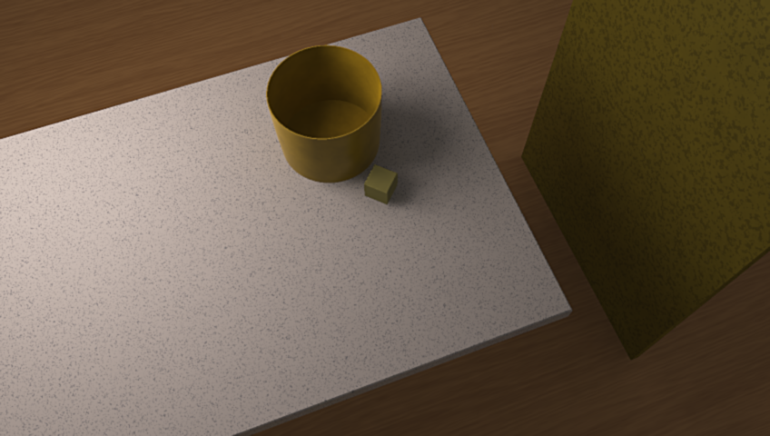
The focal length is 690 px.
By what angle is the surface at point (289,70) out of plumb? 1°
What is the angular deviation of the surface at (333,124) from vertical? 90°
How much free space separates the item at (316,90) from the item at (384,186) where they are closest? 17 mm
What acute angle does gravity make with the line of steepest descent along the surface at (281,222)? 90°
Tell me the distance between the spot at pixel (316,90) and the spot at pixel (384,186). 208 mm
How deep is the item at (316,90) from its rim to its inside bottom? 126 mm
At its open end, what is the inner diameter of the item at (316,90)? 161 mm
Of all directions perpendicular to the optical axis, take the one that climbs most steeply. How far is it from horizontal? 26°
